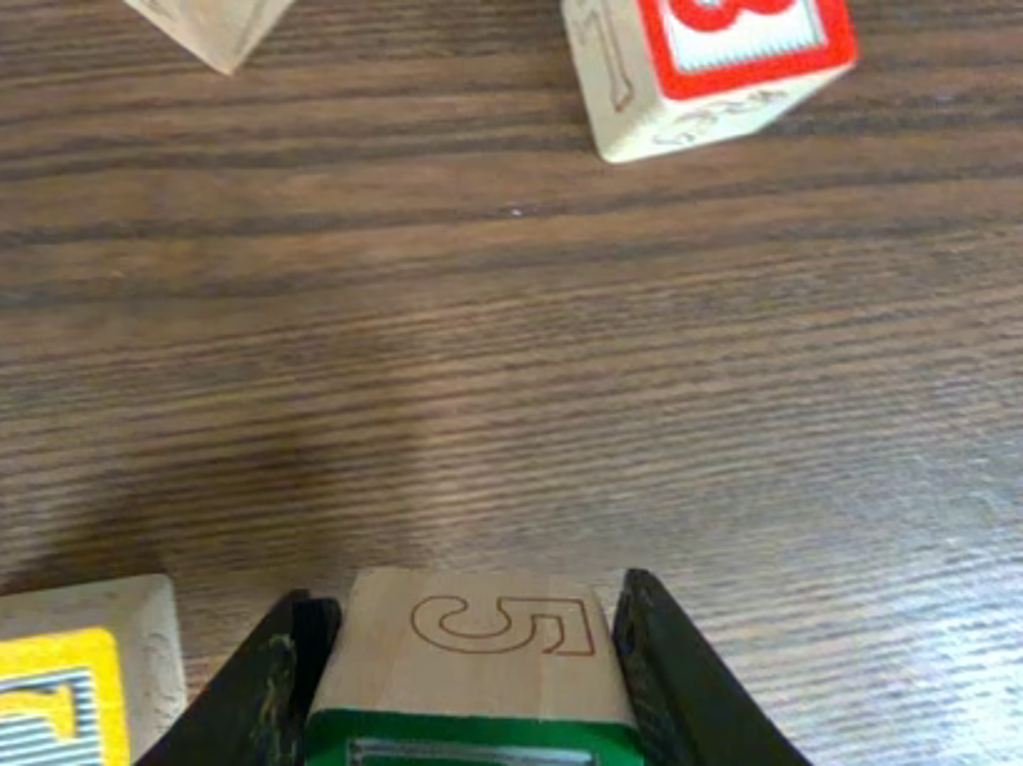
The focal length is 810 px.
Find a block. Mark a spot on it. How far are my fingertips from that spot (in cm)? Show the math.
Where the fingertips would meet: at (442, 632), depth ≈ 9.5 cm
Block: at (475, 689), depth ≈ 7.2 cm
Forward = object depth - fingertip depth = 7.2 - 9.5 = -2.3 cm
Right of the fingertips ≈ 0.3 cm
Down from the fingertips ≈ -0.3 cm
Total distance = √(forward² + right² + down²) = √((-2.3)² + 0.3² + (-0.3)²) = 2.3 cm
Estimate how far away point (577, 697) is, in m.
0.071
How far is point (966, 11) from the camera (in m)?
0.149
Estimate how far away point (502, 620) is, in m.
0.085
